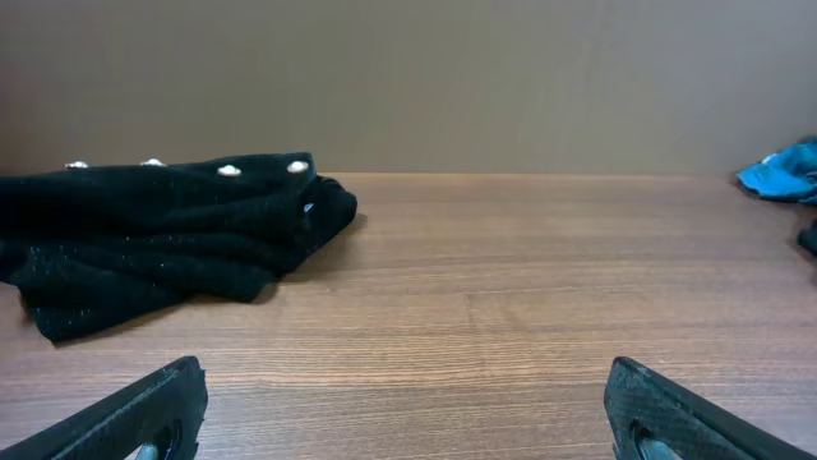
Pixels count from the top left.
Give the horizontal offset in the image from the fingertips to the black garment at [129, 237].
Answer:
0.233 m left
Range to the black garment at [129, 237]?
Answer:
around 0.342 m
